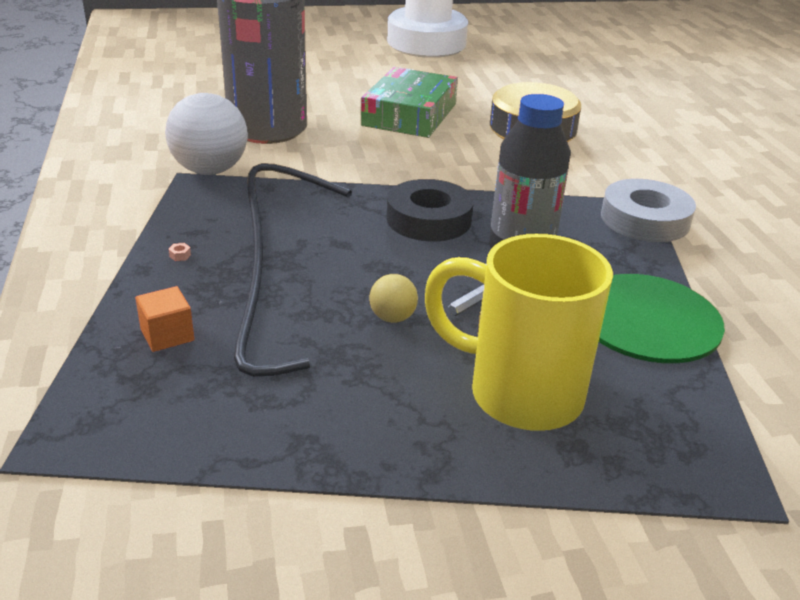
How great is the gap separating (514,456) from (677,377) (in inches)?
5.11

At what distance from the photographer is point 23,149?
2.406 m

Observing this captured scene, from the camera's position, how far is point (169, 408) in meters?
0.480

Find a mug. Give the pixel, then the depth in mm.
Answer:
(529, 329), 440 mm

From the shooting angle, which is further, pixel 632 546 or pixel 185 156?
pixel 185 156

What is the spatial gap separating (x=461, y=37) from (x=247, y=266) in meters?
0.517

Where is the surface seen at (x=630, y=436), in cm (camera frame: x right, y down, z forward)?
(12.9, 7.6, 47.6)

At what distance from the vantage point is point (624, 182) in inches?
27.42

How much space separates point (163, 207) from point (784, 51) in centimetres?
81.3

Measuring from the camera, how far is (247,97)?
0.750 meters

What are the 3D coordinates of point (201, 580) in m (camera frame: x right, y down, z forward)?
(-0.091, 0.129, 0.390)

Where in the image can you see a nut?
[179, 252]

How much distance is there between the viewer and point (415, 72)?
86.5cm

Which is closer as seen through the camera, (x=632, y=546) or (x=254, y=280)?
(x=632, y=546)

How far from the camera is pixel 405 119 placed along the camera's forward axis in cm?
80.2

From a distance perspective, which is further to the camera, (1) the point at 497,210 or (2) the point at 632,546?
(1) the point at 497,210

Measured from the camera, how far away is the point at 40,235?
63.2cm

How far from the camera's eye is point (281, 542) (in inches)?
16.11

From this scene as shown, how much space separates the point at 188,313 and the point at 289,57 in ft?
1.027
